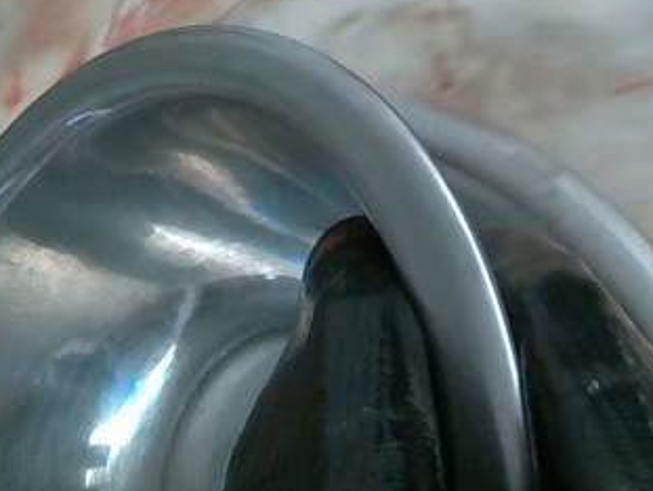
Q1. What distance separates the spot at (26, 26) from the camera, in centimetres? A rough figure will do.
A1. ~29 cm

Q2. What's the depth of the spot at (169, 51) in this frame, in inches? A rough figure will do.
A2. ~4 in

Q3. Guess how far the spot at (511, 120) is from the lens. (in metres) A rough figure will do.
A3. ~0.18 m

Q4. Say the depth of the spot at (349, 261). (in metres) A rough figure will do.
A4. ~0.08 m

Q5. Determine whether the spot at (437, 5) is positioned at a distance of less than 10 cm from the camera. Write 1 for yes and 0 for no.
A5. 0

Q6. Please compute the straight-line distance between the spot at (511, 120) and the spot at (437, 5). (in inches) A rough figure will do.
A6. ~2 in

